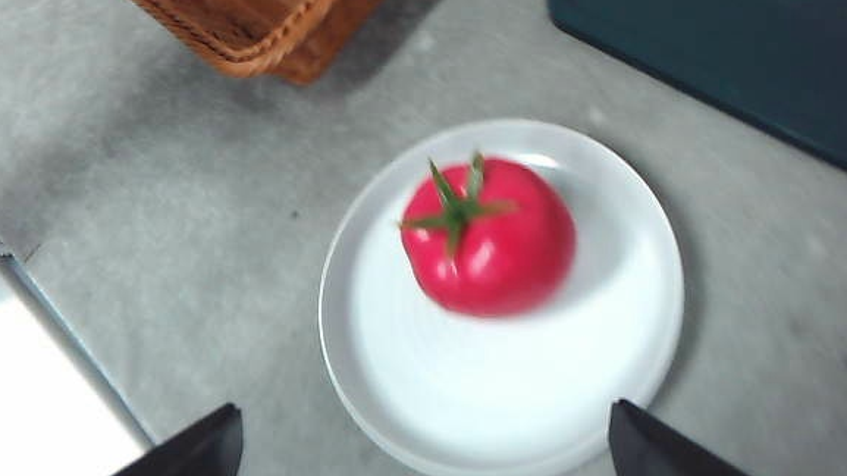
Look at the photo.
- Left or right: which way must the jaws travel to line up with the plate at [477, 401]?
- right
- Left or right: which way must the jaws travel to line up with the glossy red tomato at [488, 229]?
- right
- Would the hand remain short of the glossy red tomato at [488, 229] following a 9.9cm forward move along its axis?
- yes
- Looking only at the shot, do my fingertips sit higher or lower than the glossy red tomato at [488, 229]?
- lower
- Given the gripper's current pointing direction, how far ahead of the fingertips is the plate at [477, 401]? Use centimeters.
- 17.8cm
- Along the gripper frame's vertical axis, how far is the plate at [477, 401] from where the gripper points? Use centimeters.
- down 11.1cm
